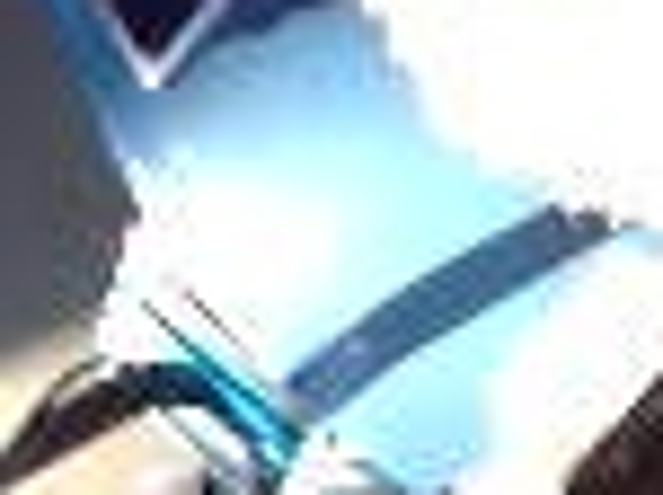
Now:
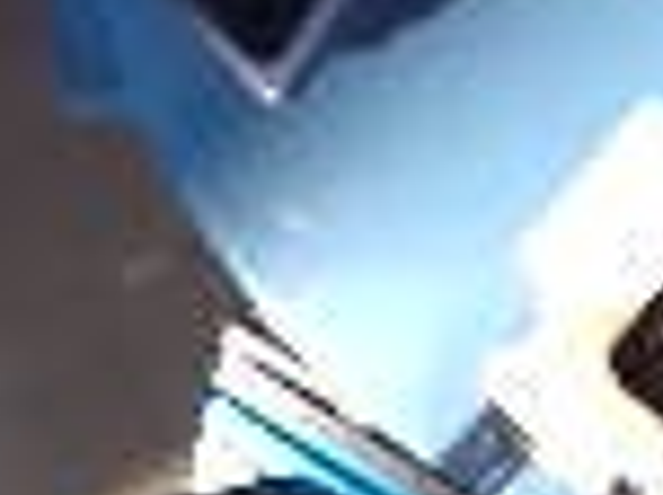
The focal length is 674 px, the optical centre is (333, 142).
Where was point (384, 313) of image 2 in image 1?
[261, 241]
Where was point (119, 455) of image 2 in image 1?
[49, 300]
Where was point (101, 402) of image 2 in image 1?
[37, 248]
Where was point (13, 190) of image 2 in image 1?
out of view
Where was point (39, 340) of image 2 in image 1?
out of view
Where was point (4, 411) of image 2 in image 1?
out of view
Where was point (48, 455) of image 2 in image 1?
out of view
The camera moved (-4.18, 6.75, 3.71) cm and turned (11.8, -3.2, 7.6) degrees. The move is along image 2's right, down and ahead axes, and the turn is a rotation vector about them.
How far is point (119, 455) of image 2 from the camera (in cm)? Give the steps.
In image 1: (49, 300)
Lens distortion: too large to triangulate
Depth ≈ 178.8 cm
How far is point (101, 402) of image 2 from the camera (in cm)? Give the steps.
In image 1: (37, 248)
Lens distortion: too large to triangulate
Depth ≈ 180.5 cm
